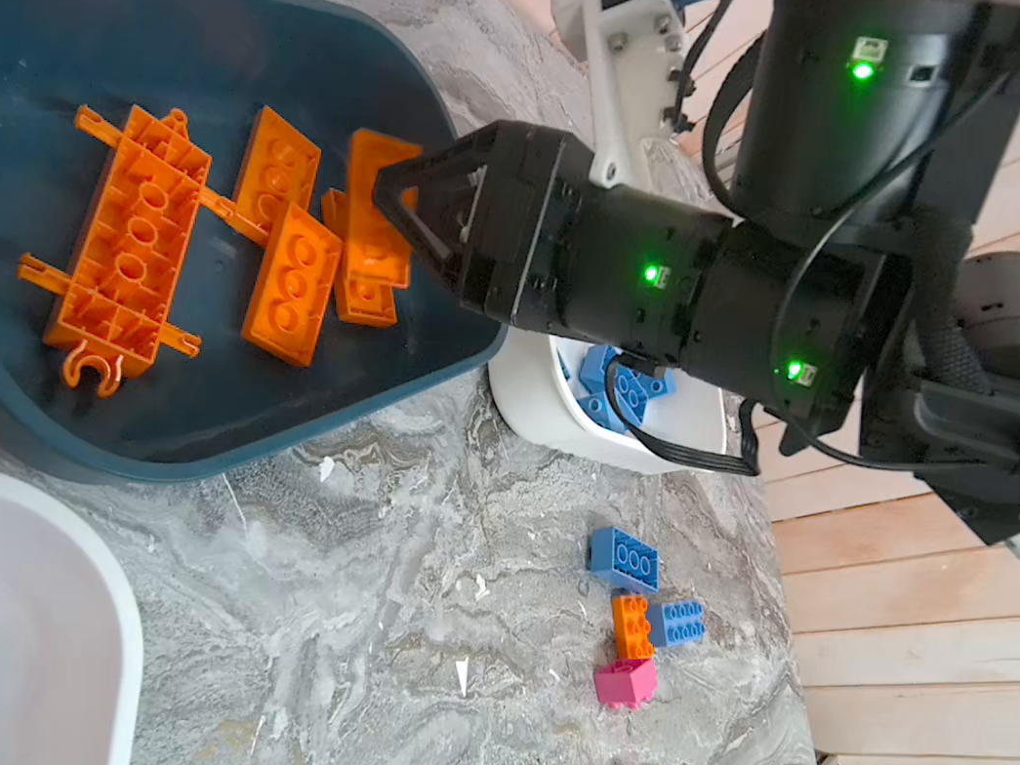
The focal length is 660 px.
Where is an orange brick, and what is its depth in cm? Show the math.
Position in the image: (306, 249)
Opposite edges: (274, 354), (313, 218)
Apparent span = sqrt((313 - 274)^2 + (354 - 218)^2) = 141 px
True span ≈ 6.8 cm
Depth = focal length * true span / apparent span = 660 * 6.8 / 141 = 31.8 cm
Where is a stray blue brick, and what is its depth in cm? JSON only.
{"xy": [624, 562], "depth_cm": 48.0}
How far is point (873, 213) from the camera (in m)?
0.193
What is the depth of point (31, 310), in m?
0.237
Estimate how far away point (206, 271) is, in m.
0.293
